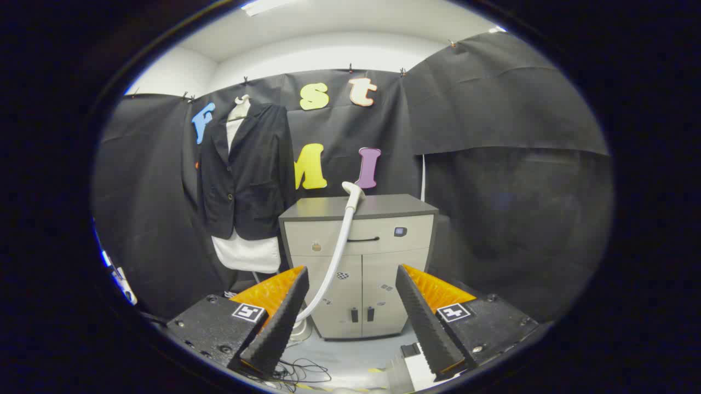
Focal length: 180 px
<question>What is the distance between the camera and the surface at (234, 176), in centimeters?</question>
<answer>~56.9 cm</answer>
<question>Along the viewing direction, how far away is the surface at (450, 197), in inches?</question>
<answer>~35.8 in</answer>
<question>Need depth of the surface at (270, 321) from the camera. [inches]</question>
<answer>~2.6 in</answer>
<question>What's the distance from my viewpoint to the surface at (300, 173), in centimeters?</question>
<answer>~101.9 cm</answer>
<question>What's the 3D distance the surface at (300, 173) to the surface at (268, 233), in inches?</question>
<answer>~20.5 in</answer>
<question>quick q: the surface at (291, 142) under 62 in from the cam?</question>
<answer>yes</answer>
